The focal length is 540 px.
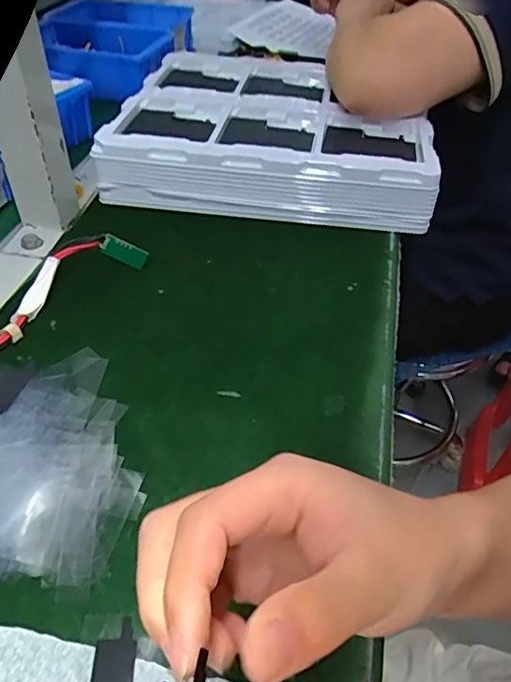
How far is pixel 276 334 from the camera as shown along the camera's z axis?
394 millimetres

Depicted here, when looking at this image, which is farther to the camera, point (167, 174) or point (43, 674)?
point (167, 174)

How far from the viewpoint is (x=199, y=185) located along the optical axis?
1.589 feet

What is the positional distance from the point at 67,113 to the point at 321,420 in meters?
0.44

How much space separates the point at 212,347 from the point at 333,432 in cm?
11.1

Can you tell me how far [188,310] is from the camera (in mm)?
415

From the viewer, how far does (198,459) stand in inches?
12.41

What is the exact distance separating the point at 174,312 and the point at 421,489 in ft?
2.90

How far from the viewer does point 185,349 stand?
38.9cm

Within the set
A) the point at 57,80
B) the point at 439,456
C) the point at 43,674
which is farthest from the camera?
the point at 439,456

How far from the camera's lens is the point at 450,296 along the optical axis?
0.74m

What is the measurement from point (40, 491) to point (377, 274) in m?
0.29

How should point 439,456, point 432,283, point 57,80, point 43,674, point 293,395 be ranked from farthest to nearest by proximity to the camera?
point 439,456 → point 432,283 → point 57,80 → point 293,395 → point 43,674

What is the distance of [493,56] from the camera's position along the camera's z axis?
0.47 m

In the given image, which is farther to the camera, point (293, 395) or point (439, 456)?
point (439, 456)

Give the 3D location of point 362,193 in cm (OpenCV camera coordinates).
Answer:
(9.1, -12.6, 45.9)

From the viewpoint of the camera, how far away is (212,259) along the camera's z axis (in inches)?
17.78

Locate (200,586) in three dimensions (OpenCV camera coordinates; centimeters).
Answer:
(-1.5, 6.8, 14.9)

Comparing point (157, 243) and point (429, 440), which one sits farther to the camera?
point (429, 440)

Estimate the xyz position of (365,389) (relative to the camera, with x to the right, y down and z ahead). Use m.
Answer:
(0.073, 0.032, 0.358)

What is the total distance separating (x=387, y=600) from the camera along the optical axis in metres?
0.16

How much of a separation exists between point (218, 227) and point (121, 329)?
14.4cm

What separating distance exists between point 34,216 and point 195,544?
0.40m
